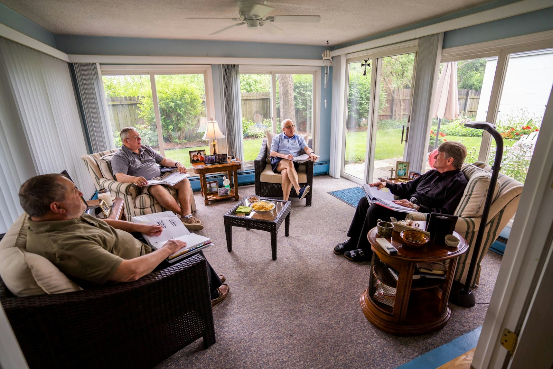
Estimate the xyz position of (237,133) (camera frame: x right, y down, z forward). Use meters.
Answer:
(-0.63, -0.82, 4.45)

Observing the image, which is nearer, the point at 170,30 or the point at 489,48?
the point at 489,48

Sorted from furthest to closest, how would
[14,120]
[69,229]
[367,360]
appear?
1. [14,120]
2. [367,360]
3. [69,229]

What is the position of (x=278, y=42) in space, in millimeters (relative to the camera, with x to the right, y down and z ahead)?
(35, -2225, 4324)

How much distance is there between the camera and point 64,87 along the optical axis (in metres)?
3.34

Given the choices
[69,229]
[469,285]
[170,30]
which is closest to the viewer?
[69,229]

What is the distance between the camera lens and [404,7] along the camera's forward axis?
259 cm

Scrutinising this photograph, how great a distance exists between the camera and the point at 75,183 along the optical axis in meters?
3.24

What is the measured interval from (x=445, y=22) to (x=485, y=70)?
2.08 ft

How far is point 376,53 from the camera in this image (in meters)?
3.96

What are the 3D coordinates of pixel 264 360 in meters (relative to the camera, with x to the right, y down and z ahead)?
(-0.07, 1.01, 1.59)

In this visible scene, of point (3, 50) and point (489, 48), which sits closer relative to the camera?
point (3, 50)

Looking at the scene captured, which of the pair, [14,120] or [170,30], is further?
[170,30]

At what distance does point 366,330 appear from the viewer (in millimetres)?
1777

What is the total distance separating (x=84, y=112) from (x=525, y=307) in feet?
15.2

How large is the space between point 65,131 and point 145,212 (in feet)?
4.42

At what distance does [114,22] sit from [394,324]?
3.72 metres

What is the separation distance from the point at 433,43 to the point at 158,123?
3.78 meters

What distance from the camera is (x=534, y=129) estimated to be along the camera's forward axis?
2.47 meters

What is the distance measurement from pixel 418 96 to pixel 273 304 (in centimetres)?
291

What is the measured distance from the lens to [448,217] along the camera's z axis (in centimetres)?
165

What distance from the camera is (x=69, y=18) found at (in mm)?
2721

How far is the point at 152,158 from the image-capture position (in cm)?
350
